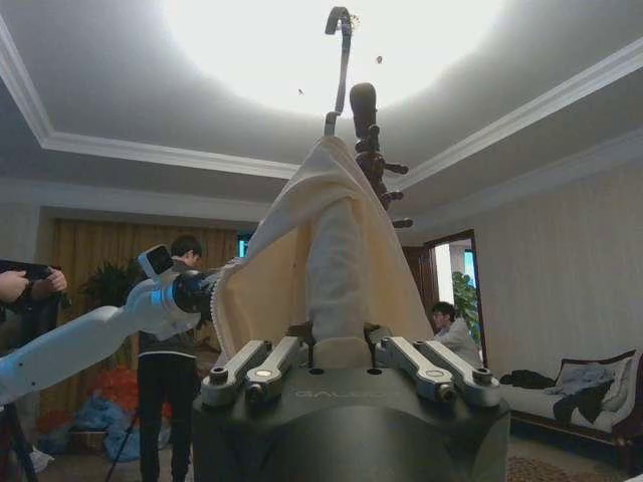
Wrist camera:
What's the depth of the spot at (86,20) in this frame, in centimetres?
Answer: 206.5 cm.
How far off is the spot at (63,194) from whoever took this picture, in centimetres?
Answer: 403.1 cm.
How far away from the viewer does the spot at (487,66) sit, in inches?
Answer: 99.0 in.
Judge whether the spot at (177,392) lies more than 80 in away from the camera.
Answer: Yes.
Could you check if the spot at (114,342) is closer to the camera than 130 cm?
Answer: Yes.
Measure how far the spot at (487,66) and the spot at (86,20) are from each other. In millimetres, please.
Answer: 2361 mm.
